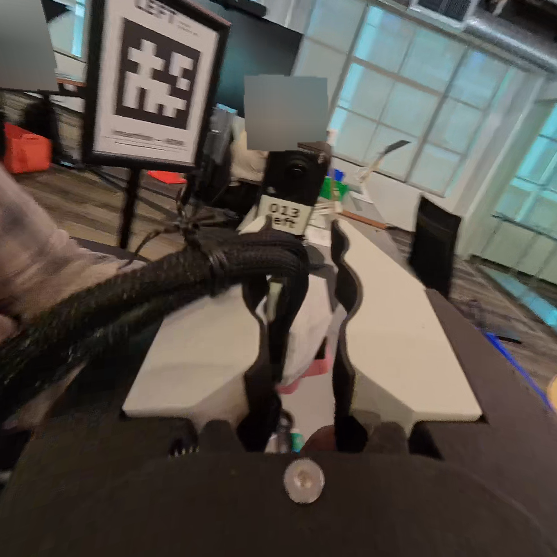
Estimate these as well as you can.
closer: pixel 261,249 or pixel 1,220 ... Pixel 261,249
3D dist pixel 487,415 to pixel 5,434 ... 12.4 centimeters
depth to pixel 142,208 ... 285.1 centimeters
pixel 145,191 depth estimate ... 325.6 centimeters
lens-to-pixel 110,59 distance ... 53.6 centimeters
